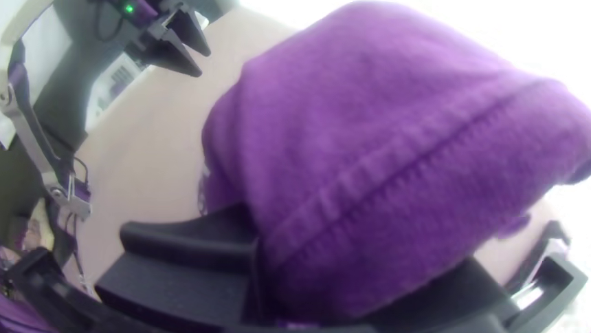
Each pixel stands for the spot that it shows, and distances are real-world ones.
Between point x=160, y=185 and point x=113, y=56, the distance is 87.0 cm.
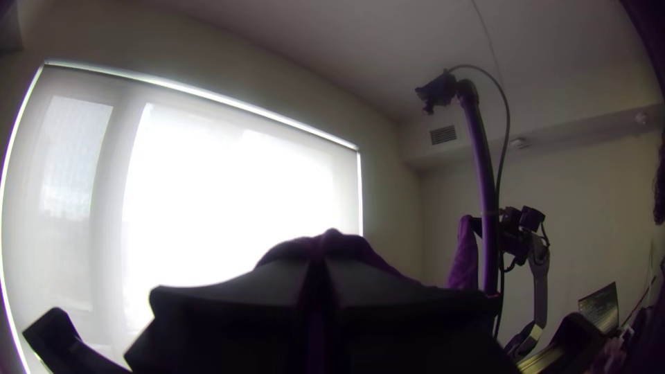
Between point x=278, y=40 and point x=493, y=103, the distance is 153.4 cm.
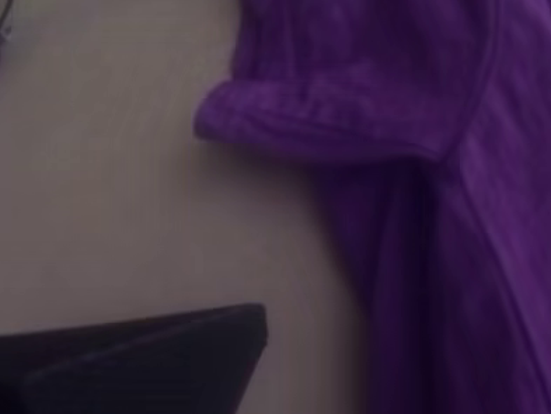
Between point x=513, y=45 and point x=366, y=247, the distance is 9.5 cm.
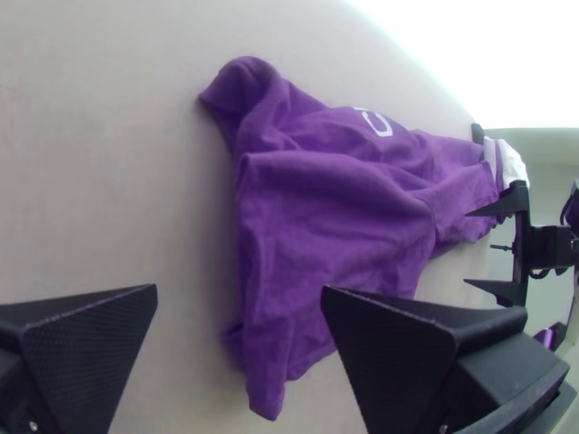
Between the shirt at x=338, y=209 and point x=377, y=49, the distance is 22.7 cm.
